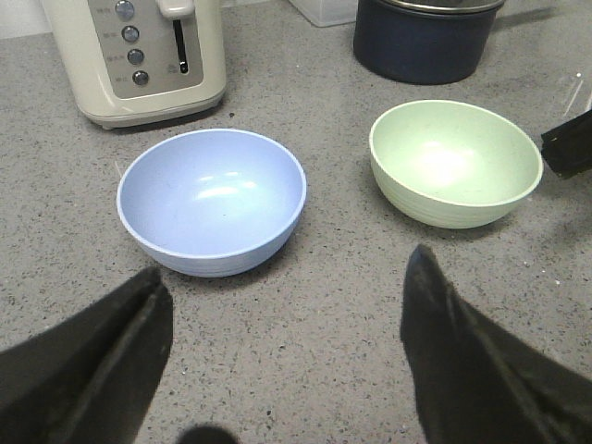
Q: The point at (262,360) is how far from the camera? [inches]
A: 11.6 inches.
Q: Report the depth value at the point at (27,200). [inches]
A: 15.3 inches.
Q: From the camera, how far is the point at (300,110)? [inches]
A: 19.4 inches.
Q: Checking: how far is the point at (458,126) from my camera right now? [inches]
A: 16.2 inches.
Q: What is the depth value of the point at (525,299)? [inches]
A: 13.0 inches.
